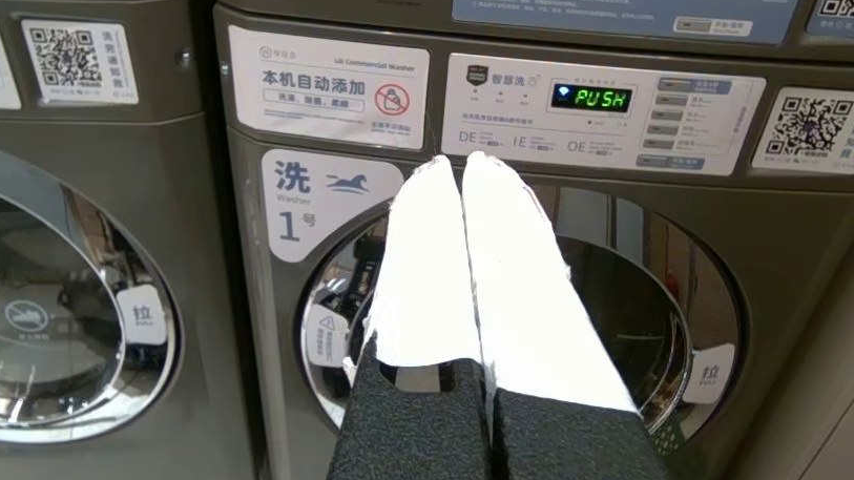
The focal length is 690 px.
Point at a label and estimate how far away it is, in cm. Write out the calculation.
Position in the image: (318, 86)
Edge pixels: (232, 76), (424, 100)
Size in the image = sqrt((424 - 232)**2 + (100 - 76)**2) = 193 px
Physical size ~ 18.9 cm
Distance = focal length * physical size / size in the image = 690 * 18.9 / 193 = 67.6 cm
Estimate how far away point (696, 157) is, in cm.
65.5
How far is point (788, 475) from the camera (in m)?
0.95
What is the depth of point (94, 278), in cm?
85.6
